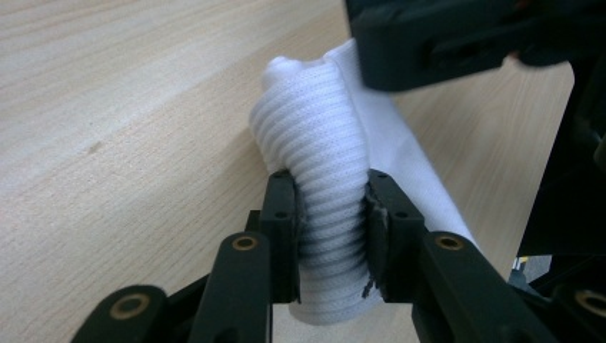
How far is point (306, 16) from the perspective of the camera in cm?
16.3

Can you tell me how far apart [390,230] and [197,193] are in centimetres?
7.2

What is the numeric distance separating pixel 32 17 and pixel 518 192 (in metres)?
0.278

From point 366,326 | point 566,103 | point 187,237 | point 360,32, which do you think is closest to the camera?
point 360,32

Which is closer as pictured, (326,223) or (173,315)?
(173,315)

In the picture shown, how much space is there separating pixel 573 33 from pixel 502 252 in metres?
0.154

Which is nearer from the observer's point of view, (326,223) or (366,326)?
(326,223)

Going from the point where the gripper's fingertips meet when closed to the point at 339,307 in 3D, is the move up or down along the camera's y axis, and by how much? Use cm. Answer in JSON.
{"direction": "down", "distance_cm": 3.3}

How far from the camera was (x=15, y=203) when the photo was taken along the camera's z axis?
0.290ft

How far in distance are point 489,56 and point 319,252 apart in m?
0.072

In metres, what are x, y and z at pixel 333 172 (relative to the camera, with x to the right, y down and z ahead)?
(0.009, 0.000, 0.090)

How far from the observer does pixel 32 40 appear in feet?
0.330

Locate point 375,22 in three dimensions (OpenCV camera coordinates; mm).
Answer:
(19, -40, 82)

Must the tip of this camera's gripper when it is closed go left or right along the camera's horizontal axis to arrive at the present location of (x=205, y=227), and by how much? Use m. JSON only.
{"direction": "left", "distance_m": 0.045}

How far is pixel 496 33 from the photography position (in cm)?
8.0

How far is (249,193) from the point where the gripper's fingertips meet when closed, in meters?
0.032

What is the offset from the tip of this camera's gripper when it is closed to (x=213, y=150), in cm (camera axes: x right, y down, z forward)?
(-4.4, -1.6, 0.7)

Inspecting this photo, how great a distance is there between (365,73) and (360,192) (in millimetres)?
36

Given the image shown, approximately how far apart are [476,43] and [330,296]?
0.081 m

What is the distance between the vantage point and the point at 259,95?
0.137m

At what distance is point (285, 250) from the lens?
73 mm

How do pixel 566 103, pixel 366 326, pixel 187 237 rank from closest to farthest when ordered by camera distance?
pixel 187 237, pixel 366 326, pixel 566 103

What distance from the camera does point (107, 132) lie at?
0.104 metres

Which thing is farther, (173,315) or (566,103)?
(566,103)

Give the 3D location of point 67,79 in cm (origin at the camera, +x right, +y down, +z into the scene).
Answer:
(-7.8, -3.1, 10.3)

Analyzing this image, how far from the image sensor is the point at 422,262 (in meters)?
0.067

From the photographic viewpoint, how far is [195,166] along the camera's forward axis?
0.379ft
